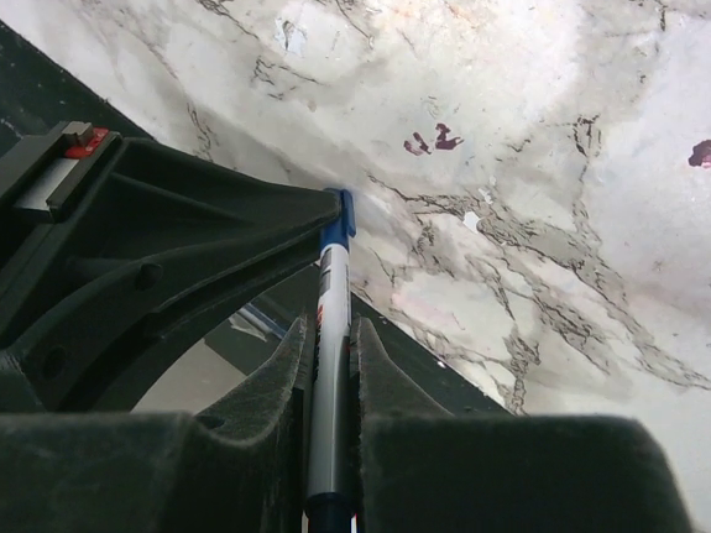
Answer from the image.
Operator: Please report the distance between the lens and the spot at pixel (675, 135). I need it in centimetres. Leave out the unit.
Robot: 13.9
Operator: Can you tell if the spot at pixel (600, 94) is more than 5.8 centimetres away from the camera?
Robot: Yes
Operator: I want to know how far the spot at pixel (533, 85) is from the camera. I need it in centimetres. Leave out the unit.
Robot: 14.9
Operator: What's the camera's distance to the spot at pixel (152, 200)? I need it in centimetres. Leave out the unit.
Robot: 15.9
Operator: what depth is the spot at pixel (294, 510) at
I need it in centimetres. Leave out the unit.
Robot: 8.4
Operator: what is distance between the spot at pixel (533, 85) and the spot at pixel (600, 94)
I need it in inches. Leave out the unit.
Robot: 0.8
